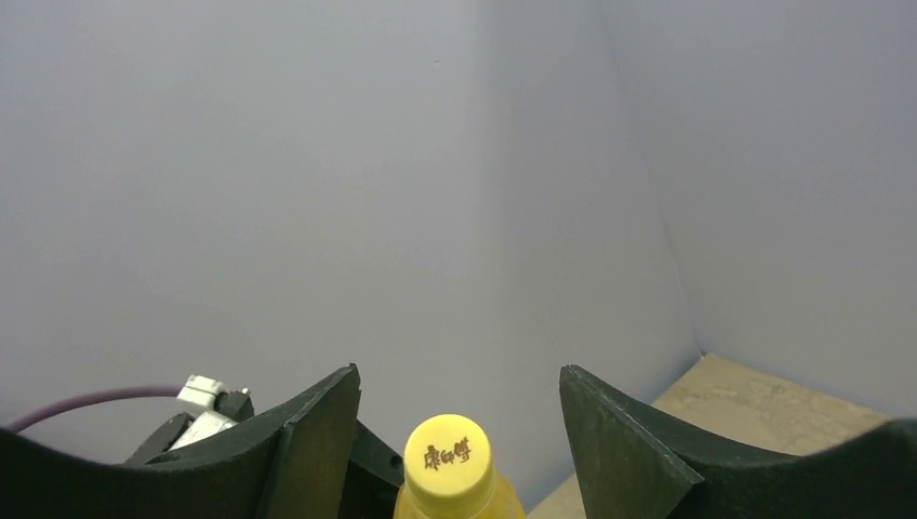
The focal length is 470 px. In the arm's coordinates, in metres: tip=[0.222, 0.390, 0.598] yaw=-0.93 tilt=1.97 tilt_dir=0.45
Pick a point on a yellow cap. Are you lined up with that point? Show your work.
Yellow cap: at (450, 476)
Going straight down, the gripper lands at: (497, 454)
Offset right in the image ≈ -0.016 m
Offset up in the image ≈ -0.004 m
Image right, in the arm's axes = (cos(yaw), sin(yaw)) = (cos(-0.93), sin(-0.93)) = (0.598, -0.802)
Image up, in the arm's axes = (-sin(yaw), cos(yaw)) = (0.802, 0.598)
Move = offset right · image right + offset up · image up = -0.016 · (0.598, -0.802) + (-0.004) · (0.802, 0.598) = (-0.013, 0.010) m
Target = tip + move = (0.222, 0.390) + (-0.013, 0.010) = (0.209, 0.400) m
Length of the move = √((-0.013)² + 0.010²) = 0.016 m
Lined up (within 0.02 m)? 0.016 < 0.02, so yes
